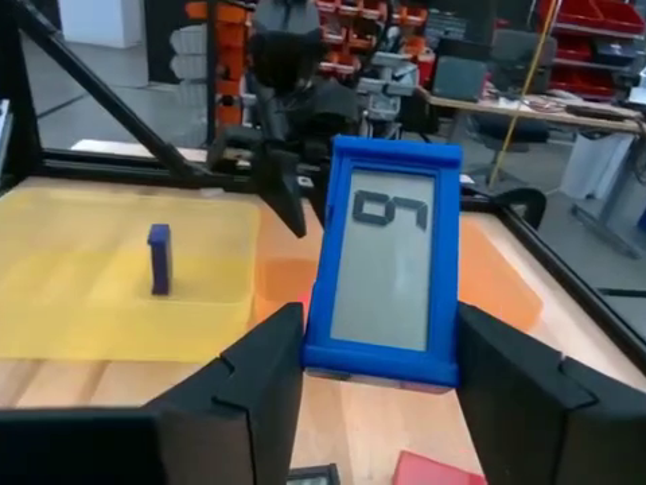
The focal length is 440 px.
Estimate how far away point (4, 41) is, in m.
0.542
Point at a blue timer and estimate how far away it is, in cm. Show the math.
Location: (385, 291)
Endpoints: (321, 254), (456, 266)
Size in pixels = sqrt((456 - 321)^2 + (266 - 254)^2) = 136 px
Actual size: about 3.2 cm
Distance = focal length * actual size / size in pixels = 440 * 3.2 / 136 = 10.4 cm
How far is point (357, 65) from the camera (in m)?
2.105
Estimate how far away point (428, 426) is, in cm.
33.4
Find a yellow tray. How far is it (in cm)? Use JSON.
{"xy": [28, 287], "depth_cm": 41.4}
